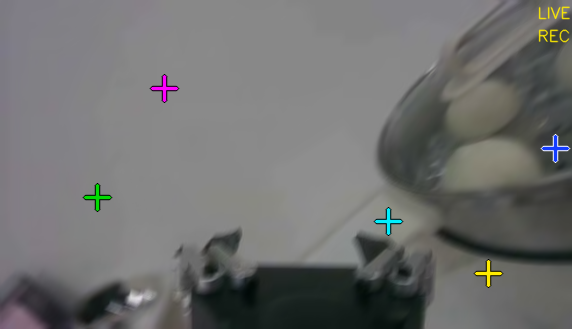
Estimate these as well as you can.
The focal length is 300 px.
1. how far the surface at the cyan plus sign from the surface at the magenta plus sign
51.1 cm.
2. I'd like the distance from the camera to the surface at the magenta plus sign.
57.4 cm.
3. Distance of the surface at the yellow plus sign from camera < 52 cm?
Yes.
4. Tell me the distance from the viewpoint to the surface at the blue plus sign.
26.6 cm.
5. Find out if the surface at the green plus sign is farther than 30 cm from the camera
Yes.
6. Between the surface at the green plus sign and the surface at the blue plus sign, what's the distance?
76.2 cm.
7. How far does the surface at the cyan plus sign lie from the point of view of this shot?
57.7 cm.
